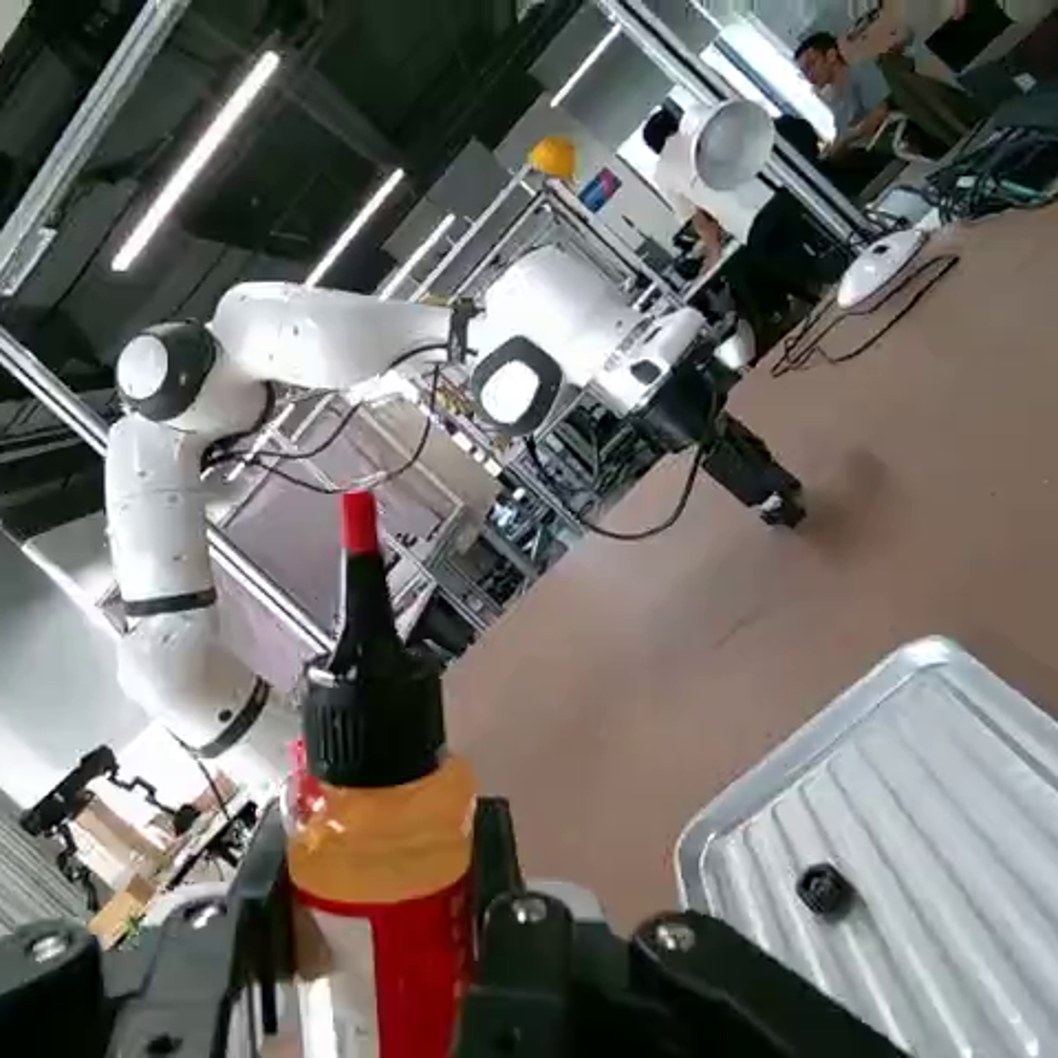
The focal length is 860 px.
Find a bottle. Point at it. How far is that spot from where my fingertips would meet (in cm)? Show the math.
Where the fingertips would meet: at (394, 831), depth ≈ 15.6 cm
Bottle: at (382, 803), depth ≈ 12.4 cm
Ahead = object depth - fingertip depth = 12.4 - 15.6 = -3.2 cm
Right of the fingertips ≈ 0.0 cm
Down from the fingertips ≈ -1.5 cm
Total distance = √(ahead² + right² + down²) = √((-3.2)² + 0.0² + (-1.5)²) = 3.5 cm
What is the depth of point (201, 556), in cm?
99.8
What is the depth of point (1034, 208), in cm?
89.5
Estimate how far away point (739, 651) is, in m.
0.673
